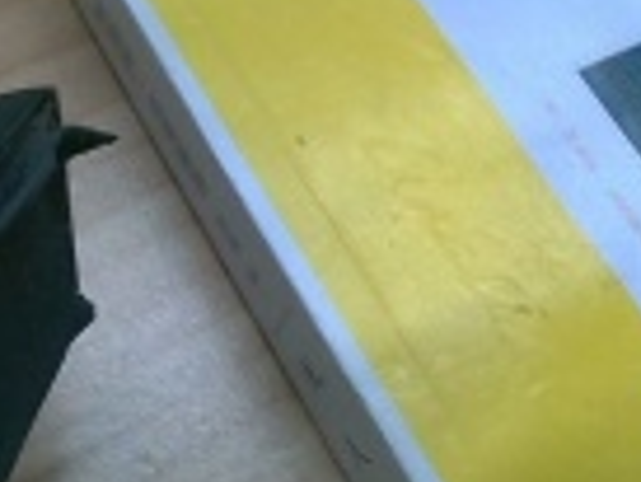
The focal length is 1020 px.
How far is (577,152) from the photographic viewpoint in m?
0.14

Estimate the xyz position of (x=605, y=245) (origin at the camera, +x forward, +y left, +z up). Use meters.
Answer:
(0.133, -0.038, -0.001)

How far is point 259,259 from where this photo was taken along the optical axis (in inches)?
4.97

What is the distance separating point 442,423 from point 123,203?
5.2 cm

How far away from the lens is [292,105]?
132 millimetres

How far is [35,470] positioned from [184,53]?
54mm

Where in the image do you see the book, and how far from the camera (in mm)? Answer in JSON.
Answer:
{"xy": [479, 194], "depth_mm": 133}

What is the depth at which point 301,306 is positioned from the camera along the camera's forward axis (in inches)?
4.76

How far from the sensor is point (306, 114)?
132mm

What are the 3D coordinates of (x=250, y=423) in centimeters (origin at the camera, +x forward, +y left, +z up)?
(12.8, 0.9, -2.2)

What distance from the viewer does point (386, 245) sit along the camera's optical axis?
0.413 feet

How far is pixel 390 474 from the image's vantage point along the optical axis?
116 mm

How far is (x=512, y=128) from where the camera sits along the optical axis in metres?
0.14

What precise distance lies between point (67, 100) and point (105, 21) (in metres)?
0.01
